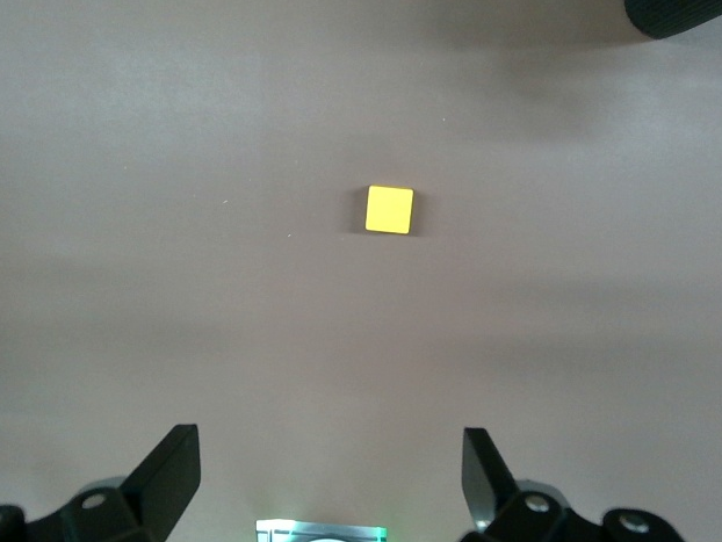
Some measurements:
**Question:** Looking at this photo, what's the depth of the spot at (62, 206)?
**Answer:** 576 mm

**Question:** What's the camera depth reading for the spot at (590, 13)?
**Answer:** 495 mm

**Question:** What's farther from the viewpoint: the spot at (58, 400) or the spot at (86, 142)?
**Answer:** The spot at (58, 400)

